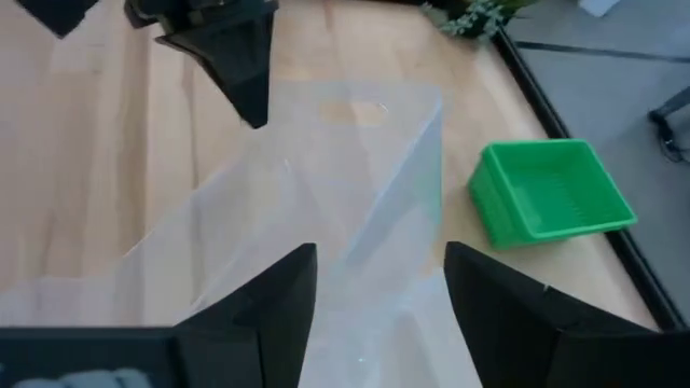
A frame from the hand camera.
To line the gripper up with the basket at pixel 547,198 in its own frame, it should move 23.7 centimeters to the right and 10.0 centimeters down.
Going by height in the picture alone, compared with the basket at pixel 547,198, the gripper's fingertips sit lower.
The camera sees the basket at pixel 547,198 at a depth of 43.0 centimeters.
